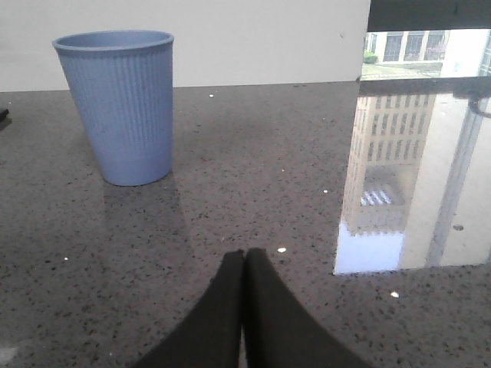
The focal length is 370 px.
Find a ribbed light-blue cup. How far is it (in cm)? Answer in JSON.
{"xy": [123, 104], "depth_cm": 25.6}
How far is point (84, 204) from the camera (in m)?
0.277
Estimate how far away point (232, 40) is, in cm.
53.4
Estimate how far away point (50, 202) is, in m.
0.279
